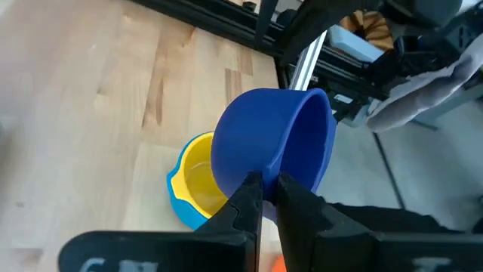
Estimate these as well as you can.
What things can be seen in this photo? Blue cup, yellow and light blue cup or bowl, wooden tabletop, black gripper, metal frame
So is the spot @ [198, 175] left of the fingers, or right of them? left
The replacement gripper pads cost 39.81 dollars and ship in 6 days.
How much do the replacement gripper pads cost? The replacement gripper pads cost 39.81 dollars.
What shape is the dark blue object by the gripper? It is rounded and hollow with an open end, like a cup.
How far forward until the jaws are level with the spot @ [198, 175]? 11 cm
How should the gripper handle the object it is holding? Keep a steady, gentle grip on its rim so it doesn't slip or get squeezed out of shape.
